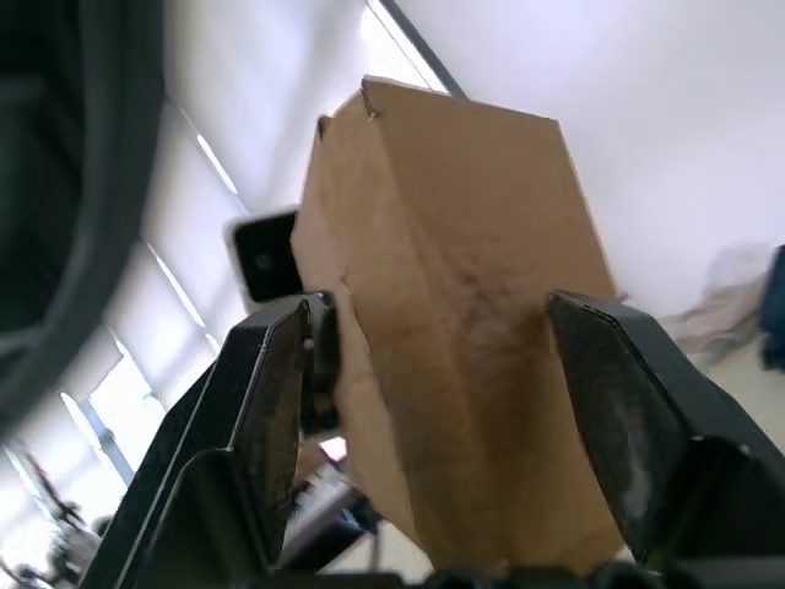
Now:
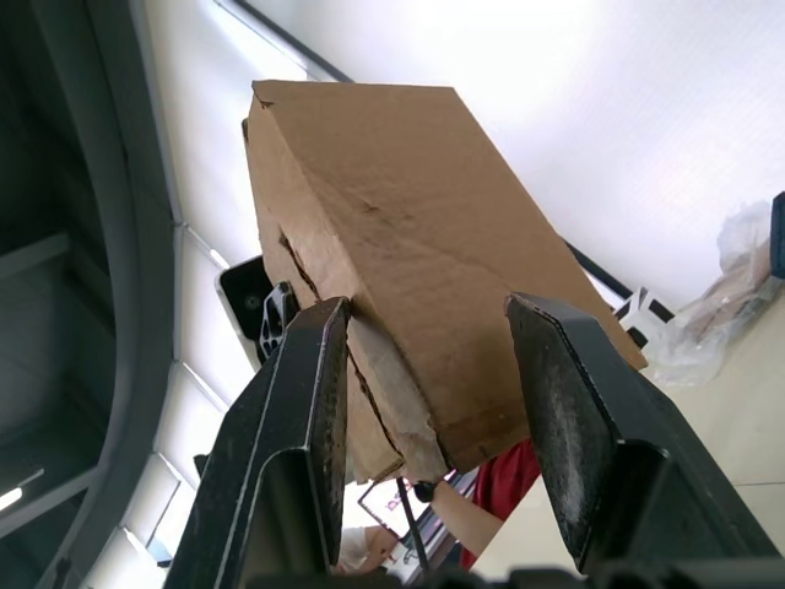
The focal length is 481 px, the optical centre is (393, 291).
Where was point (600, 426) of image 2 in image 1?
on the gripper
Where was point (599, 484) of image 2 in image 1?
on the gripper
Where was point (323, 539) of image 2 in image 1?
on the gripper
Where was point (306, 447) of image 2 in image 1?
on the gripper
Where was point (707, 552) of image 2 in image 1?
on the gripper
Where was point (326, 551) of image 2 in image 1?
on the gripper
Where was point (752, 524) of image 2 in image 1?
on the gripper
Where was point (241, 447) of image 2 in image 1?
on the gripper
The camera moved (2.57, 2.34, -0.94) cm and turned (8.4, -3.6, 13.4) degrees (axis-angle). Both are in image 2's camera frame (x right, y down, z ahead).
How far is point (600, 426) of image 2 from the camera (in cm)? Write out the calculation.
Same point in image 1: it moves with the camera, so can't triangulate
Depth ≈ 6.2 cm
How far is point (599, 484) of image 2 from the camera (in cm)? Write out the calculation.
Same point in image 1: it moves with the camera, so can't triangulate
Depth ≈ 6.3 cm
